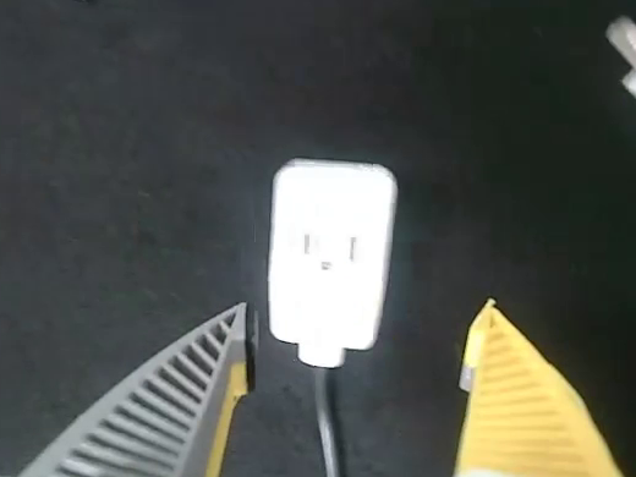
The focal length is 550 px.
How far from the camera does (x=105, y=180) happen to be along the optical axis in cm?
17.0

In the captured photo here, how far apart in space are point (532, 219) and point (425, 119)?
42 mm

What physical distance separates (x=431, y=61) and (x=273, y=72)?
0.04m

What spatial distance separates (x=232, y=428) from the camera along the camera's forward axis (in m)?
0.18

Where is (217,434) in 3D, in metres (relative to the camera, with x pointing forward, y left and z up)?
(0.100, 0.018, -0.036)

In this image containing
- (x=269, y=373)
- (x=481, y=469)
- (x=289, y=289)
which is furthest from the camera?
(x=269, y=373)

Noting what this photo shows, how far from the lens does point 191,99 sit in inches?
6.48

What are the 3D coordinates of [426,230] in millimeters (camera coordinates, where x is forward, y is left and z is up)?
(164, -31, 2)

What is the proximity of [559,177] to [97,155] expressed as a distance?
136 millimetres

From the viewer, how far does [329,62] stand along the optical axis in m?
0.16

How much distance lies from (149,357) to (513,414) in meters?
0.12

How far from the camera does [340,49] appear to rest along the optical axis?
16.0 cm

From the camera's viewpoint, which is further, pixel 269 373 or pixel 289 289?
pixel 269 373

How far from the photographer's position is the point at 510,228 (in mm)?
163

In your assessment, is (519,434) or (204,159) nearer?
(519,434)

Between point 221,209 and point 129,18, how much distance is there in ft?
0.21

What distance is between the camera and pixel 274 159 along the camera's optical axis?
16.5 centimetres

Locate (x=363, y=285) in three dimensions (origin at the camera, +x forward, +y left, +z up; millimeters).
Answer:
(150, -12, -13)

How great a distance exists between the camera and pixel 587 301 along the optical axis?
16.4cm

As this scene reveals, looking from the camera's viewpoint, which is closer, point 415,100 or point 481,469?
point 481,469

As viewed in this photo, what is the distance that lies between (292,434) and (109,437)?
0.10 meters

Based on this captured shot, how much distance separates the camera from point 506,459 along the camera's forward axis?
0.09 metres

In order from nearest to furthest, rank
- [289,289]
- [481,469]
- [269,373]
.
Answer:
[481,469] < [289,289] < [269,373]
